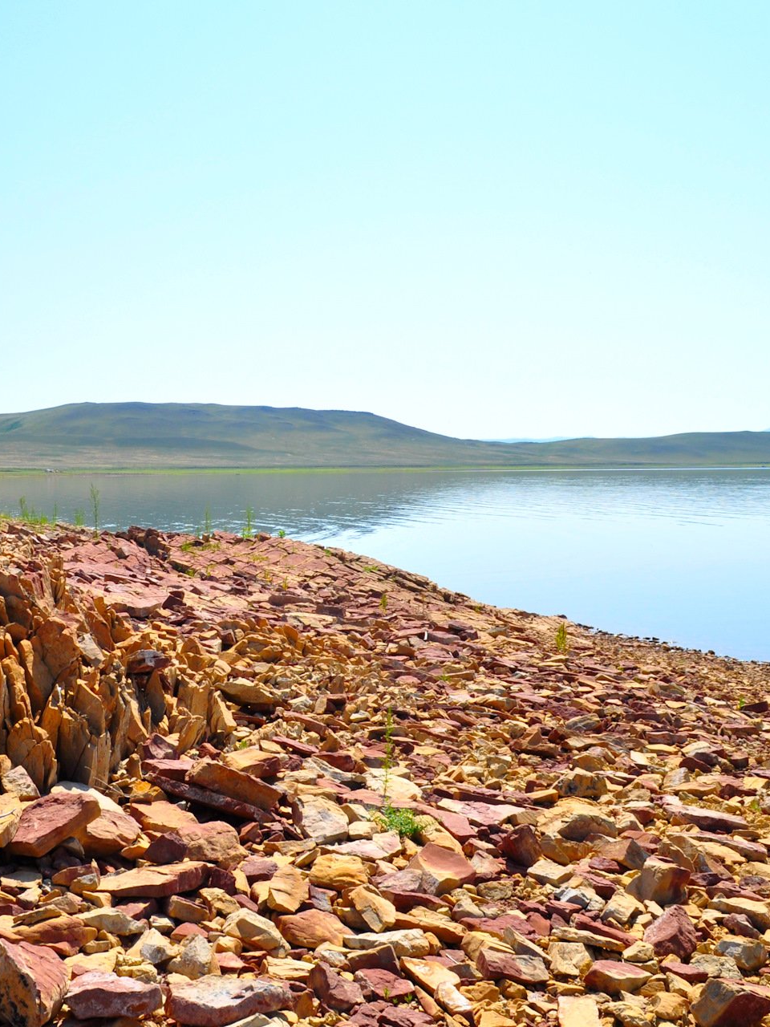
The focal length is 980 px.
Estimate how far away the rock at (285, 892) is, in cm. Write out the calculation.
Edges: (286, 865), (286, 913)
Actual size ~ 18.7 cm
Size in the image = 913 - 865 = 48 px
Distance from the camera = focal length * actual size / size in the image = 980 * 18.7 / 48 = 381.8 cm
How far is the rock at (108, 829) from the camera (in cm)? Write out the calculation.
Edges: (88, 854), (129, 815)
Actual size ~ 23.2 cm
Size in the image = sqrt((129 - 88)**2 + (854 - 815)**2) = 57 px
Distance from the camera = focal length * actual size / size in the image = 980 * 23.2 / 57 = 398.9 cm
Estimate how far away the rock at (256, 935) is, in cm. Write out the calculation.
Edges: (227, 916), (288, 950)
Actual size ~ 24.6 cm
Size in the image = sqrt((288 - 227)**2 + (950 - 916)**2) = 70 px
Distance from the camera = focal length * actual size / size in the image = 980 * 24.6 / 70 = 344.4 cm
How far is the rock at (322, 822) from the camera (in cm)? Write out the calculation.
Edges: (296, 816), (347, 816)
Actual size ~ 23.7 cm
Size in the image = 347 - 296 = 51 px
Distance from the camera = focal length * actual size / size in the image = 980 * 23.7 / 51 = 455.4 cm
